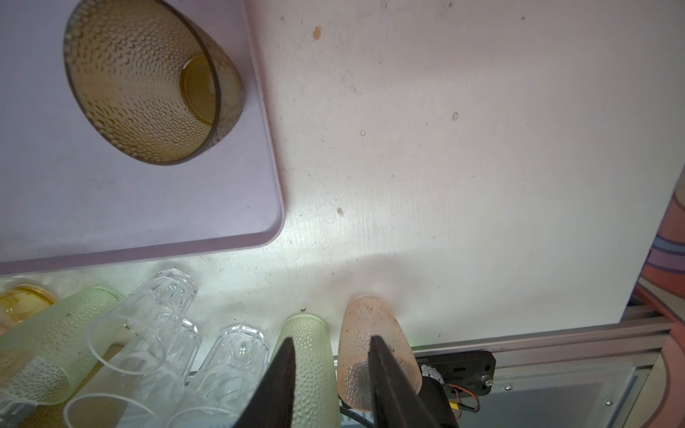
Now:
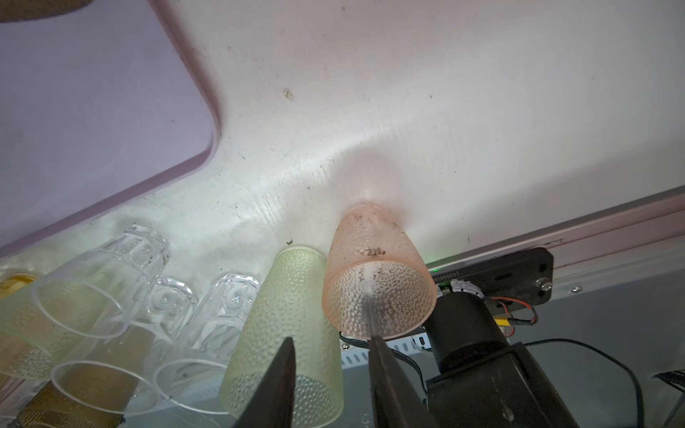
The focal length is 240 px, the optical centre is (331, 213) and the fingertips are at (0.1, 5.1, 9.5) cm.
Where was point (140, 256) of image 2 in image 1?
[176, 300]
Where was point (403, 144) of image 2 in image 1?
[409, 262]
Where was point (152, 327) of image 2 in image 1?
[166, 365]
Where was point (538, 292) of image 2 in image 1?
[482, 386]
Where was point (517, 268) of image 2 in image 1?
[470, 364]
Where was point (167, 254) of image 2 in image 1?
[193, 299]
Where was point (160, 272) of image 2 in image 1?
[184, 315]
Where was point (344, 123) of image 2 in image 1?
[372, 239]
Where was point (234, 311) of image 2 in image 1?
[240, 362]
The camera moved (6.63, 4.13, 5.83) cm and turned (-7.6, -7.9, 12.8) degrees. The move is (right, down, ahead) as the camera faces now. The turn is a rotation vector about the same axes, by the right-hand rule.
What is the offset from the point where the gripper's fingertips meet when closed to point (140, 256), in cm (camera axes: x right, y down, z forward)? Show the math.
In image 1: (176, 300)
Lens distortion: small
With the camera's turn undone = (176, 300) rotated by (7.6, 7.9, -12.8) degrees = (241, 286)
Disparity in x = 241 − 140 = 101 px
Pixels from centre = 241 − 331 = -90 px
Depth = (focal length × move right − pixels from centre × move ahead) / disparity = (240 × 6.63 − (-90) × 5.83) / 101 = (1591.2 − (-524.7)) / 101 = 2115.9 / 101 = 20.9 cm
Right of the camera ≈ -16.7 cm
Down from the camera ≈ 3.5 cm
From the fingertips = (right, down, depth) − fingertips = (-16.7, 3.5, 20.9) − (0.1, 5.1, 9.5) = (-16.8, -1.6, 11.4) cm
Between the fingers? no
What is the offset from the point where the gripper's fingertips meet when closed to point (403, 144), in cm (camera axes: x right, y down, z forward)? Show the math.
In image 1: (409, 262)
Lens distortion: small, but non-square pixels can throw off triangulation
Depth by eye ≈ 18.7 cm
Right of the camera ≈ 5.6 cm
Down from the camera ≈ -5.0 cm
From the fingertips = (right, down, depth) − fingertips = (5.6, -5.0, 18.7) − (0.1, 5.1, 9.5) = (5.5, -10.1, 9.2) cm
Between the fingers? no
